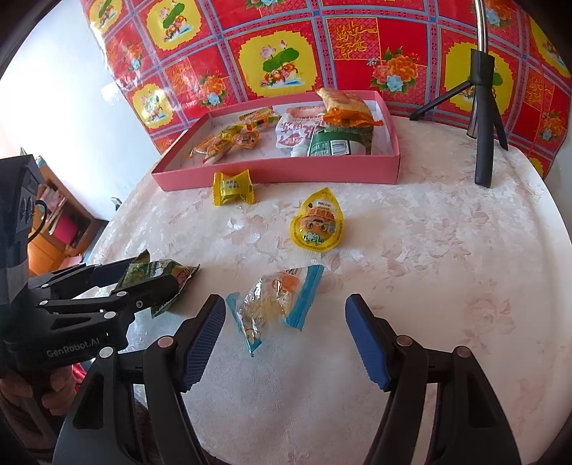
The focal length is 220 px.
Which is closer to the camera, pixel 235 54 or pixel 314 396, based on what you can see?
pixel 314 396

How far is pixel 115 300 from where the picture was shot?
0.093m

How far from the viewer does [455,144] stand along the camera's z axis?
7.66 inches

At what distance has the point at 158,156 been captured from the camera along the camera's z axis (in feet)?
1.576

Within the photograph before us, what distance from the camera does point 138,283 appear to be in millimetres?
117

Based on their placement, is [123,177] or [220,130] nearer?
[220,130]

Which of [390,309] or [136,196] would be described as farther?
[136,196]

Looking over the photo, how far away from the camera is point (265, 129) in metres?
0.277

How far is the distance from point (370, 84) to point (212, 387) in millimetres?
367

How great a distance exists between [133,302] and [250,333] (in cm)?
7.4

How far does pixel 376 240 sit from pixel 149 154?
1.956 ft

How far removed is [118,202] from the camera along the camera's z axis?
82.8cm

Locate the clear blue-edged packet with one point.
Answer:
(275, 304)

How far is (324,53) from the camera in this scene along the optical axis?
8.22 inches

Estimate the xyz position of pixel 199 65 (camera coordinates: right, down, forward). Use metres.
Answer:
(-0.144, -0.285, 0.256)

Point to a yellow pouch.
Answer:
(318, 224)

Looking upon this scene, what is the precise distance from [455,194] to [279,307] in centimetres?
18.3

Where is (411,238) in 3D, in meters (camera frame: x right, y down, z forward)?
(0.092, 0.000, 0.144)

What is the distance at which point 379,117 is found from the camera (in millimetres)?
240
